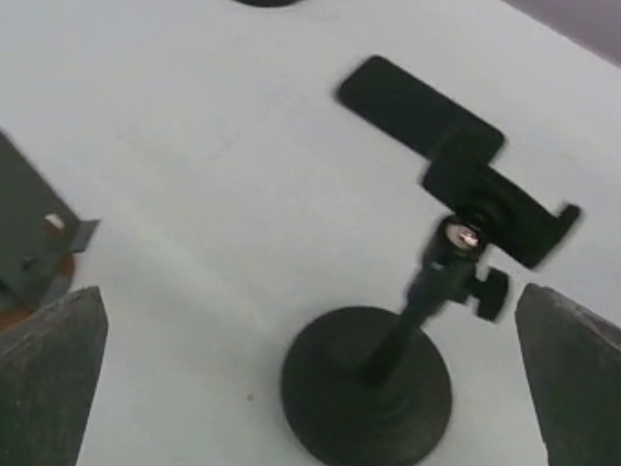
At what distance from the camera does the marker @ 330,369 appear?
no marker in this image

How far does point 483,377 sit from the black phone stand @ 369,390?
roughly 9.2 cm

